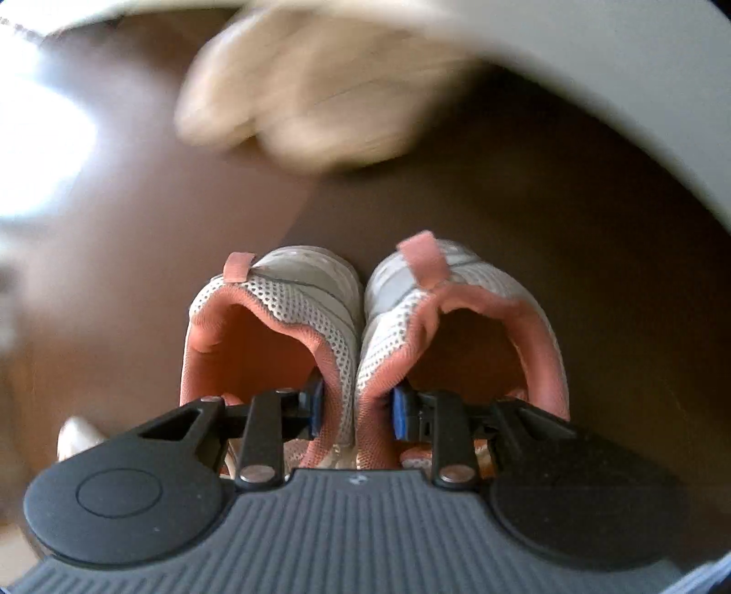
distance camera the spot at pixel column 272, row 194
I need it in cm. Around 15.8 cm
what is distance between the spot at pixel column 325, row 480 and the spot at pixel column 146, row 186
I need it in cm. Around 22.4 cm
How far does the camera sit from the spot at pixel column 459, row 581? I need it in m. Around 0.037 m
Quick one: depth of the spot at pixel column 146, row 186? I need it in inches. Around 7.2 in
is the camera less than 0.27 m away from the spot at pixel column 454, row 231 Yes
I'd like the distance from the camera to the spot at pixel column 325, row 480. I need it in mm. Around 59 mm
